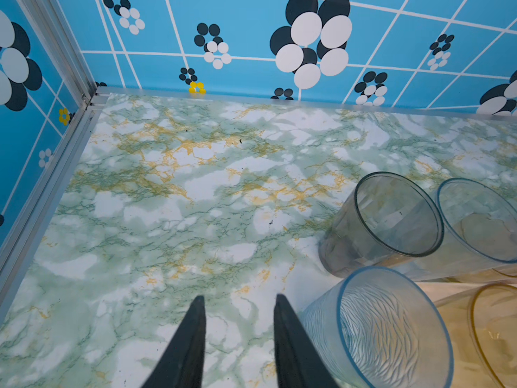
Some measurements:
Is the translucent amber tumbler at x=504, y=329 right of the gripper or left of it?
right

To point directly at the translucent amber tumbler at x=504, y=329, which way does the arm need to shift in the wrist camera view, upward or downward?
down

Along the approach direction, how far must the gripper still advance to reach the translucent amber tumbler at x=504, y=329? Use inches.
2.6

